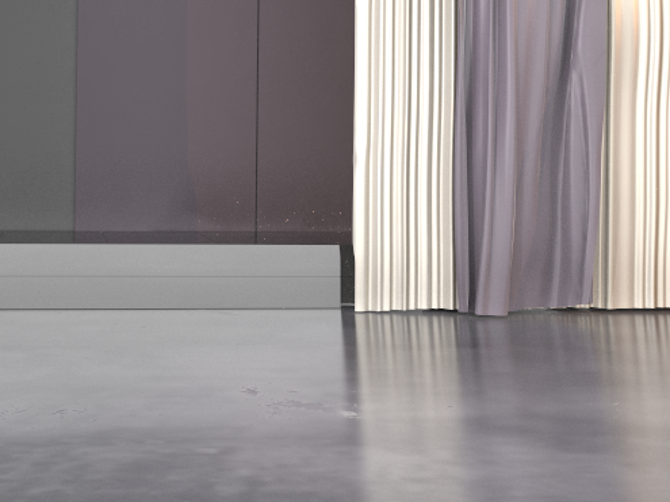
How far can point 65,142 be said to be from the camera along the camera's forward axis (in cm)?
638

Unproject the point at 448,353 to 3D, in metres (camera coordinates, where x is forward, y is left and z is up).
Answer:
(4.44, -0.40, -0.37)

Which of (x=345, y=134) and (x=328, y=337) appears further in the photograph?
(x=345, y=134)

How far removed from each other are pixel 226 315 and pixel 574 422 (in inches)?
91.1

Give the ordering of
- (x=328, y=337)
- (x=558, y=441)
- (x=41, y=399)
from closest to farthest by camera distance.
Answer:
(x=558, y=441) → (x=41, y=399) → (x=328, y=337)

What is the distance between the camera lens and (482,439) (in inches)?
122

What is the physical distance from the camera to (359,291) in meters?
5.59

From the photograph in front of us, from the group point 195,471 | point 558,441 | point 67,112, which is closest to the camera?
point 195,471

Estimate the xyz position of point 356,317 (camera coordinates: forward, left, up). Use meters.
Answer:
(5.42, -0.09, -0.29)

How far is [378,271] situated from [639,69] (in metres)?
1.59

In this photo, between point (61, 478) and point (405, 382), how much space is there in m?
1.51

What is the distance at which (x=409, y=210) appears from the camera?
5.62 m

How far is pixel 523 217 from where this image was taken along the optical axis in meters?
5.61

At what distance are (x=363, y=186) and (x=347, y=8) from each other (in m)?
1.53

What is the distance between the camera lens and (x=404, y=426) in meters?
3.20

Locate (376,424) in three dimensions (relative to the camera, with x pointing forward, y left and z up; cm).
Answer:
(322, -11, -45)

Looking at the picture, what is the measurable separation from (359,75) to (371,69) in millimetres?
69

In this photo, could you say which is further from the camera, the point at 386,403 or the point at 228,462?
the point at 386,403

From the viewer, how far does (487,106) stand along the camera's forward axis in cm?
548

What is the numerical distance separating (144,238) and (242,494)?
349cm

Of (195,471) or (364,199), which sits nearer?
(195,471)

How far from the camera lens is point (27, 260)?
212 inches

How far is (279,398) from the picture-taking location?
3.52m
